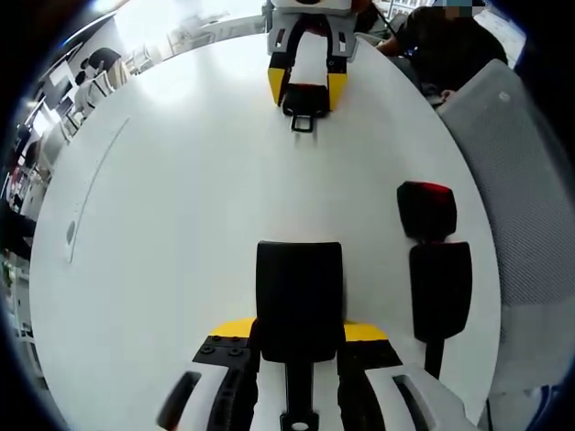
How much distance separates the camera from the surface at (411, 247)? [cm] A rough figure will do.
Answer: 14 cm.
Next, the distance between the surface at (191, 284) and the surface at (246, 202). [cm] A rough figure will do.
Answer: 8 cm.
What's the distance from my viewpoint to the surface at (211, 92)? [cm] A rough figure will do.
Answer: 24 cm.
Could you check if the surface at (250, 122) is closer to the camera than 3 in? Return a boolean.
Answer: False
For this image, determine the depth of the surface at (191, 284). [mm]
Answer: 132 mm.
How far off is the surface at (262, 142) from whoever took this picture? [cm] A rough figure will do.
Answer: 18 cm.
